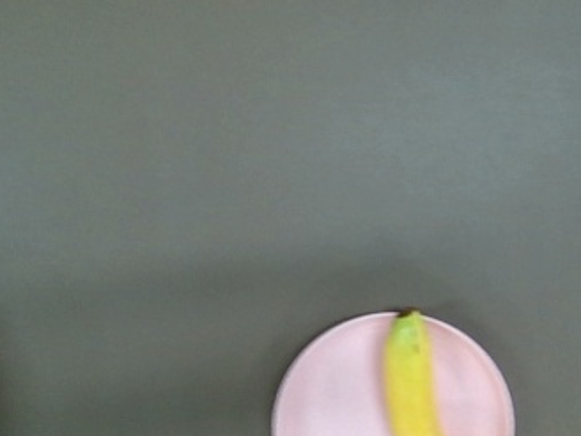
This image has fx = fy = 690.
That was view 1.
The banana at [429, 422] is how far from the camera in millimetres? It's roughly 545mm from the lens.
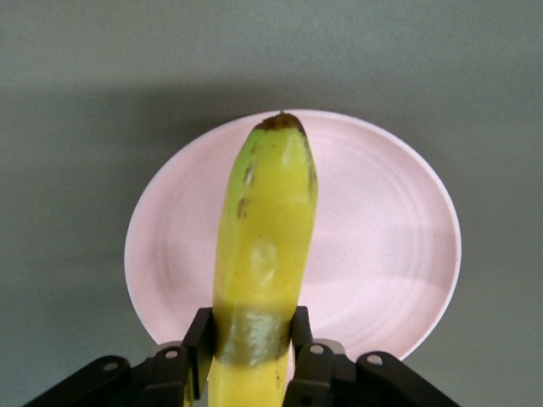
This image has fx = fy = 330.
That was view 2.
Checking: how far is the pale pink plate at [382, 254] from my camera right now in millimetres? I'd estimate 209mm.
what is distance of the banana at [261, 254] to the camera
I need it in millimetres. Its depth is about 120mm.
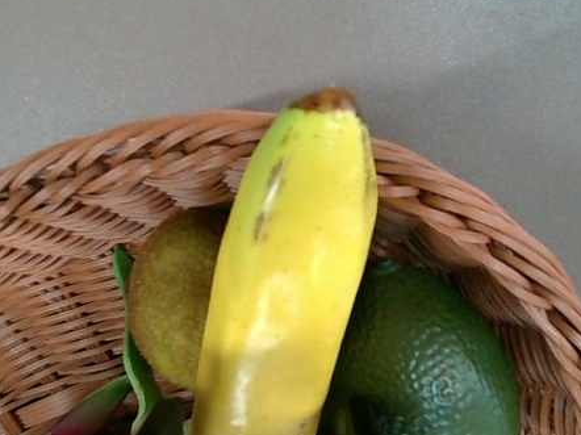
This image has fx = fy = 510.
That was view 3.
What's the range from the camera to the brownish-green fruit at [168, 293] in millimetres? Around 167mm.
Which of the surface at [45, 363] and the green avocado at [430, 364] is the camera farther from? That would be the surface at [45, 363].
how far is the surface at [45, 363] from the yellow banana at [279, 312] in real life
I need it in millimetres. Looks like 170mm.
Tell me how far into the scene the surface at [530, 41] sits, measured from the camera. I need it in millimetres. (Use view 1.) Maybe 545mm.
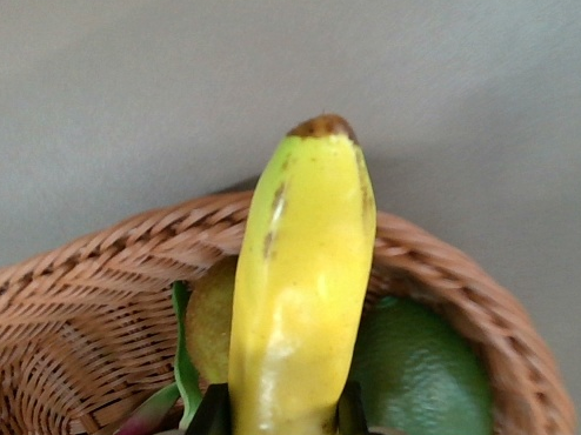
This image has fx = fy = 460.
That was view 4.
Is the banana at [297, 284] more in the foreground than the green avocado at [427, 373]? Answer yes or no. yes
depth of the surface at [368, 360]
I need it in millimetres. Roughly 184mm.
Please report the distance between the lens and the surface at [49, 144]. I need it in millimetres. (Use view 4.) 251mm, roughly.
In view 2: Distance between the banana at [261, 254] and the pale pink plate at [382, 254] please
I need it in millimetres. About 117mm, straight-line.
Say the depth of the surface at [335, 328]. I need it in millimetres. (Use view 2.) The camera is 230mm from the surface at [335, 328].
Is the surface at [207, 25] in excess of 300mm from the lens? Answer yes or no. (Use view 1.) yes
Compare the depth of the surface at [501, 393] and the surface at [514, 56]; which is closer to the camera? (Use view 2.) The surface at [514, 56] is closest.
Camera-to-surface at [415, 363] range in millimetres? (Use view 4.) Somewhere near 176mm.
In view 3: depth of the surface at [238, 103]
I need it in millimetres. Estimated at 205mm.
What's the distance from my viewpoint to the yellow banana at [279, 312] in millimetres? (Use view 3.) Its depth is about 122mm.
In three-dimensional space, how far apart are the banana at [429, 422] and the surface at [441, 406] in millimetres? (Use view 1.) Around 22mm.
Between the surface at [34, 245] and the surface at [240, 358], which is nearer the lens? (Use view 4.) The surface at [240, 358], it seems.
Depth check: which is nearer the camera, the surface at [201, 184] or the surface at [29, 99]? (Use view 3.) It's the surface at [201, 184].
